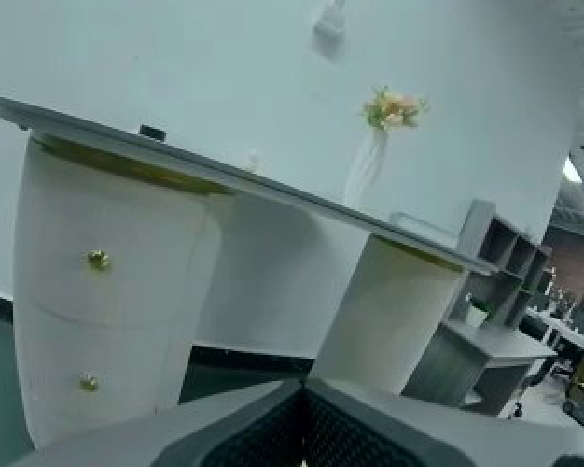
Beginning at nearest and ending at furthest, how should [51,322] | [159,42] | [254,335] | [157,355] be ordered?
[51,322], [157,355], [159,42], [254,335]

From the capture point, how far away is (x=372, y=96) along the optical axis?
974 mm

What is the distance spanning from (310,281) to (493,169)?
1.138 meters

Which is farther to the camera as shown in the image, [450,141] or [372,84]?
[450,141]

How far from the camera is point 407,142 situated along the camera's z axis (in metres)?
1.071

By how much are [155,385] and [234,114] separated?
77.0cm

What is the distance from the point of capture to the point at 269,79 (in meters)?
0.855

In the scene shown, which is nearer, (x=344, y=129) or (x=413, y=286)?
(x=413, y=286)

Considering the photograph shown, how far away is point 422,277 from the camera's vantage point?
64.3 cm

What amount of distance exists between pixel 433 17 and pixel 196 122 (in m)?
1.068

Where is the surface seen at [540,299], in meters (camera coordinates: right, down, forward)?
(3.348, 0.861, 2.993)

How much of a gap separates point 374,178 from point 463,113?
0.842 meters

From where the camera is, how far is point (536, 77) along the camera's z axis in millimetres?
1257

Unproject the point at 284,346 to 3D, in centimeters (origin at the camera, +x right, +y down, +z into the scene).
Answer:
(-3.3, 47.4, 113.1)

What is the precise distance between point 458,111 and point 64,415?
163.8 centimetres

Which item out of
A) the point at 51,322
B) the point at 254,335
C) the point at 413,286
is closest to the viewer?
the point at 51,322

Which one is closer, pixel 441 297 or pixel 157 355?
pixel 157 355

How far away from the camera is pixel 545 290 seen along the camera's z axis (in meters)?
3.009

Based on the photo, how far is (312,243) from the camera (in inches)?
41.03

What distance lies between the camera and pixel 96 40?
65.9cm

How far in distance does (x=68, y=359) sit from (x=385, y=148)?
30.97 inches

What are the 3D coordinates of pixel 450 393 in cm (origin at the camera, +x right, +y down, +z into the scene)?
(74.5, 74.7, 110.3)

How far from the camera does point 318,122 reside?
3.081 ft
